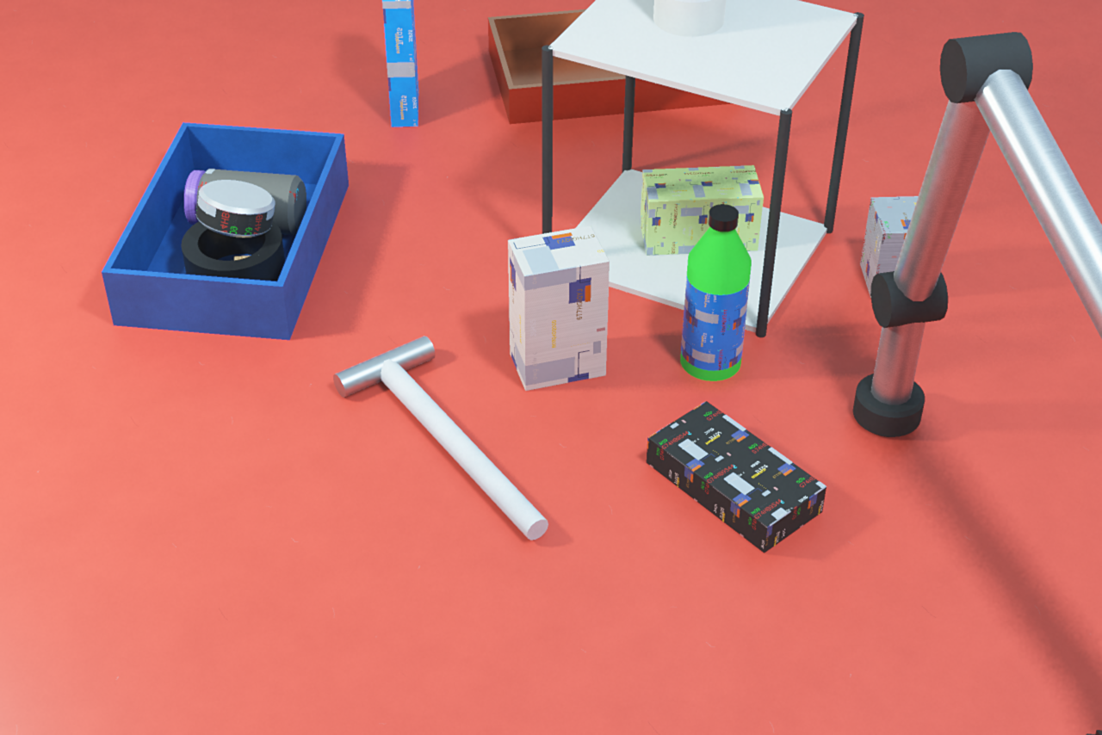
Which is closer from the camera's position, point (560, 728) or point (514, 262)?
point (560, 728)

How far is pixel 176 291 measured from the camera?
5.757ft

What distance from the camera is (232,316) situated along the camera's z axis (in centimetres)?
176.8

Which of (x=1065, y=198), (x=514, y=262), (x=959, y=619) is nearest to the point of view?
(x=1065, y=198)

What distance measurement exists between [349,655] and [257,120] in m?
0.906

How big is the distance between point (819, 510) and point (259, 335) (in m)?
0.640

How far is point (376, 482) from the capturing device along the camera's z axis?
5.302ft

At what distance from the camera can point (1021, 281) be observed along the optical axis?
6.118ft

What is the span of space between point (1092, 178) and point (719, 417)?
69.8 cm

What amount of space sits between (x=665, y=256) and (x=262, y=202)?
465 millimetres

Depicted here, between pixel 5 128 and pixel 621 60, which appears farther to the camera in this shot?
pixel 5 128

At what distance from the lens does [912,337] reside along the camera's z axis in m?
1.594

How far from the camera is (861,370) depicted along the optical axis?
5.729ft

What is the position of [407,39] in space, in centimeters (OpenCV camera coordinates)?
(-17.9, -40.9, 202.1)

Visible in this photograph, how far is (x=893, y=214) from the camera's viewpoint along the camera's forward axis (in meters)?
1.799

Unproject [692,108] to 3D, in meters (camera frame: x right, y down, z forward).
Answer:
(0.187, -0.343, 2.142)

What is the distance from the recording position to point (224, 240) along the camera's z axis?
6.156ft
